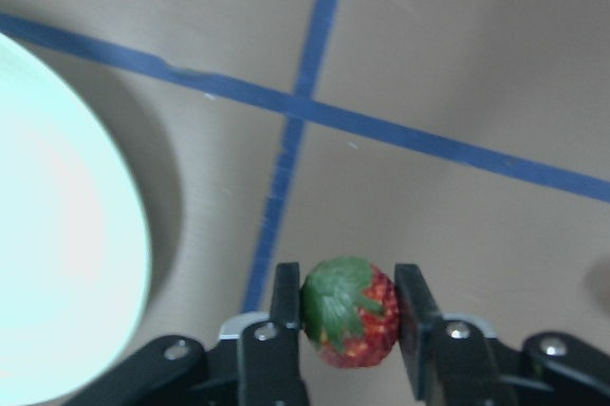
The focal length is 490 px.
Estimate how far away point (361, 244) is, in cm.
23.1
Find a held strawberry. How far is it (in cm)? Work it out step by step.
Pixel: (348, 313)
Endpoints: (350, 256), (350, 367)
Size in the image = 367 − 256 = 111 px
True size ≈ 3.1 cm
Depth = focal length × true size / size in the image = 490 × 3.1 / 111 = 13.7 cm
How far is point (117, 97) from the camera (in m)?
0.210
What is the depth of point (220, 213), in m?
0.227
